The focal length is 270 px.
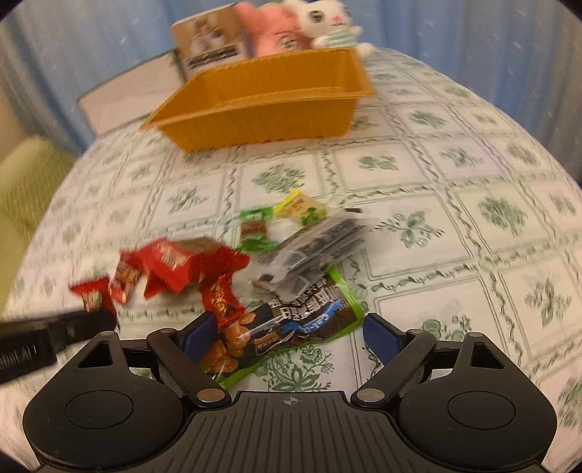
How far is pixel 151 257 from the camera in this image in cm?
17.6

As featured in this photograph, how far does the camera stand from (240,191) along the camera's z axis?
255mm

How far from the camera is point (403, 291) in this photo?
0.543 feet

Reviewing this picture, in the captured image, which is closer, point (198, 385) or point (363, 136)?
point (198, 385)

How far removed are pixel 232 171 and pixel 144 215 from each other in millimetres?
110

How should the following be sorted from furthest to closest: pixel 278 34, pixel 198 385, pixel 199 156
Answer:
pixel 278 34 → pixel 199 156 → pixel 198 385

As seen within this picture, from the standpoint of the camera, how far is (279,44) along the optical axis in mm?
417

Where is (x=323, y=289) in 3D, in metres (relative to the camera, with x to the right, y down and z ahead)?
(0.019, 0.022, 0.157)

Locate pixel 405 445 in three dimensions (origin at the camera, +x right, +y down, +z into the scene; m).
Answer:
(0.022, 0.038, 0.039)

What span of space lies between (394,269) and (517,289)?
99 mm

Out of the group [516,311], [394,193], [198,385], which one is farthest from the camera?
[394,193]

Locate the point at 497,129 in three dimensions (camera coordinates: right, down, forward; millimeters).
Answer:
(278, -164, 258)

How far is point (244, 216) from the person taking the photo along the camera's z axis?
21.7cm

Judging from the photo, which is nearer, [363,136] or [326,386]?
[326,386]

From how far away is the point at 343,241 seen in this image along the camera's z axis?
0.164 metres

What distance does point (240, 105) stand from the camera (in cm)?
23.7

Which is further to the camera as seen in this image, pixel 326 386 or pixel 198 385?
pixel 326 386

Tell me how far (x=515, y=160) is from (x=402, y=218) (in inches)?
7.50

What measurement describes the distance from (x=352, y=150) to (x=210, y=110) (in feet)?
0.502

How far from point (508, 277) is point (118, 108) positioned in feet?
2.319

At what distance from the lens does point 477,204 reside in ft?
0.641

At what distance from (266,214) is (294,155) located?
0.095m

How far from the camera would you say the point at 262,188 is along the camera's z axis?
0.826ft
